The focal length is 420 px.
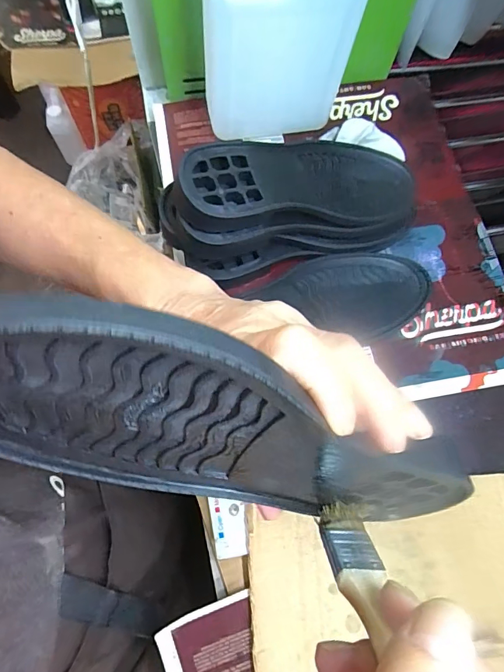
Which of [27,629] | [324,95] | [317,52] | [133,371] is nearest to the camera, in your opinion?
[133,371]

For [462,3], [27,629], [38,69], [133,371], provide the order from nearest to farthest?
[133,371] → [27,629] → [462,3] → [38,69]

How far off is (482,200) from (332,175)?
0.779ft

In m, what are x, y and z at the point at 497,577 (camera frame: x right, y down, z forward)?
(0.196, 0.192, 0.331)

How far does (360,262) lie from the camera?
412mm

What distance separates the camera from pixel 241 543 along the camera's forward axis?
13.03 inches

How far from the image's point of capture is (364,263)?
0.412 meters

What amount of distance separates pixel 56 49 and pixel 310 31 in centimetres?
92.4

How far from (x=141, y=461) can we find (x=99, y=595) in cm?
20.1

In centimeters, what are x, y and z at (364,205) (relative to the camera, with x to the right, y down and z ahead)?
(10.8, -12.5, 39.9)

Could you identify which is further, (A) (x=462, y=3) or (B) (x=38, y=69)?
(B) (x=38, y=69)

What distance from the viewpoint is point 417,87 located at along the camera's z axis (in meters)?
0.499

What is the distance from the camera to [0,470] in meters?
0.187

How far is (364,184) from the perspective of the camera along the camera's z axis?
40.7 cm

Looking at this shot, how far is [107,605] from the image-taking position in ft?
1.017

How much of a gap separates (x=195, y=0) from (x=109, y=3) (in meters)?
0.872

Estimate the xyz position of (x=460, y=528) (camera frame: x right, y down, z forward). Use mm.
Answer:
(169, 156, 337)

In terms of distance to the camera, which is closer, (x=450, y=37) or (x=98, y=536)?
(x=98, y=536)

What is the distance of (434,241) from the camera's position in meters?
0.439

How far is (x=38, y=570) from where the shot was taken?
0.169 m

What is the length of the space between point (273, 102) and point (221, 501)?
0.375 metres

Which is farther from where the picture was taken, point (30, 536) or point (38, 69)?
point (38, 69)

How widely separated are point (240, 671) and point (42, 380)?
12.18 inches
